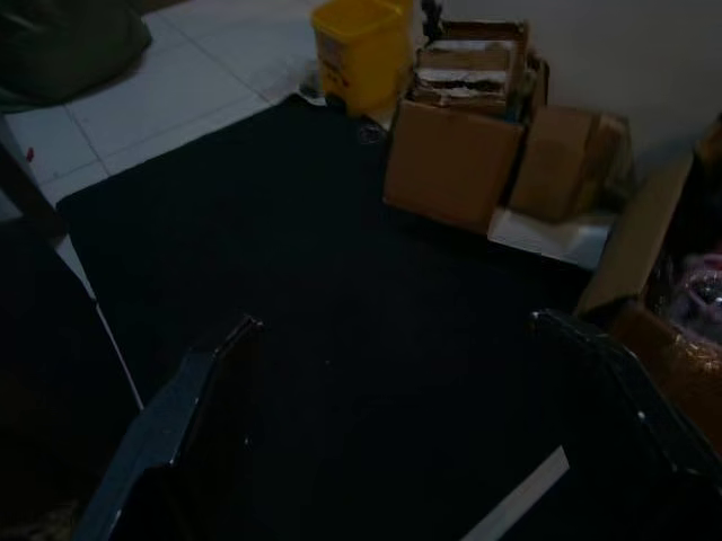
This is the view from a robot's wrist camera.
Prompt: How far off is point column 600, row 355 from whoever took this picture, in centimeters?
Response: 8.4 centimeters or so.

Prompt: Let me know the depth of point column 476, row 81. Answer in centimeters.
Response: Looks like 91.1 centimeters.

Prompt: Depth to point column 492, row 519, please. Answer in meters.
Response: Roughly 0.755 meters.

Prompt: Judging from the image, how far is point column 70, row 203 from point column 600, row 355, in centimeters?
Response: approx 144.6 centimeters

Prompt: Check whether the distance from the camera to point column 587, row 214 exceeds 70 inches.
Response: no

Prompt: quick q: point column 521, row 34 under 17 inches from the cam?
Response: no

